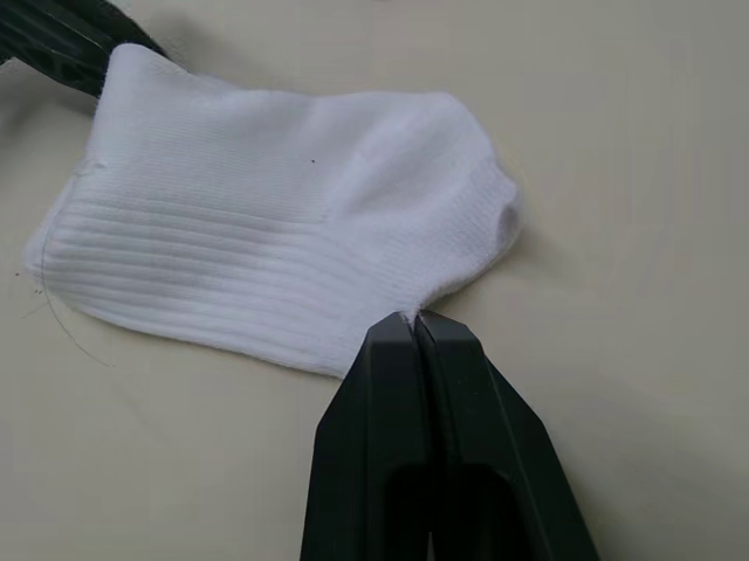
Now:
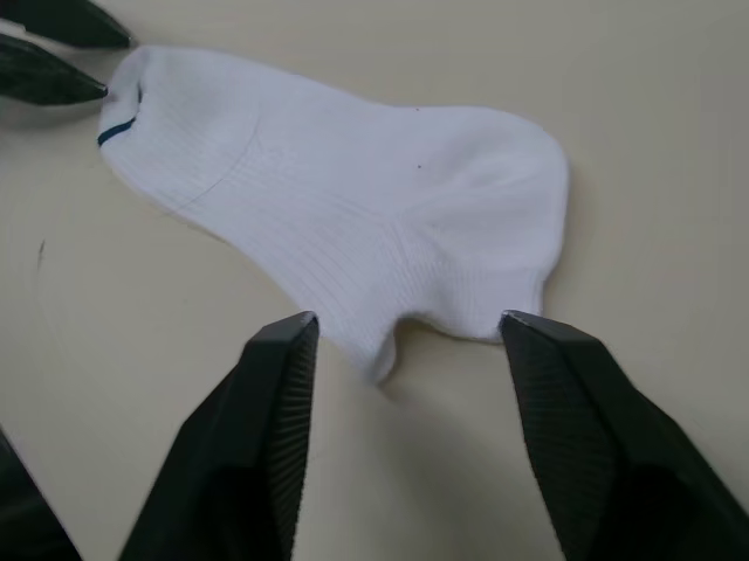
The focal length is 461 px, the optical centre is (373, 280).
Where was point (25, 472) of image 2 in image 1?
out of view
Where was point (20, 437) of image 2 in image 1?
out of view
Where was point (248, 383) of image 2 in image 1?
on the gripper
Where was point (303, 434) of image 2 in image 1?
on the gripper
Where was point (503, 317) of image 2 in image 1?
on the gripper
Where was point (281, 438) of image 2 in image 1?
on the gripper
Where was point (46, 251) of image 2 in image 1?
out of view
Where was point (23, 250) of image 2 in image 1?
out of view
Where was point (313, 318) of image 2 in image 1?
on the gripper
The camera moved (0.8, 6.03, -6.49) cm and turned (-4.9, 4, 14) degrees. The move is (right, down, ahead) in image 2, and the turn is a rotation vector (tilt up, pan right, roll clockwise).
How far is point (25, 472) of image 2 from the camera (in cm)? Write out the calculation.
Match in image 1: out of view, so can't triangulate
Estimated depth ≈ 13.0 cm
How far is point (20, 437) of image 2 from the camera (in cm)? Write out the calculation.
Match in image 1: out of view, so can't triangulate
Estimated depth ≈ 14.2 cm
